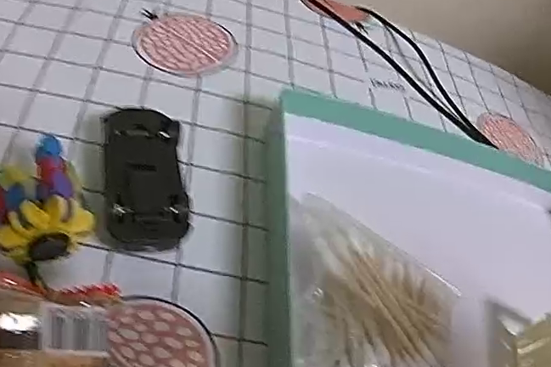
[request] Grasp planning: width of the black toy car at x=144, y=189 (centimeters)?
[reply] 3.2 centimeters
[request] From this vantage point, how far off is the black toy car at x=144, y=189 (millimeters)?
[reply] 204 millimeters
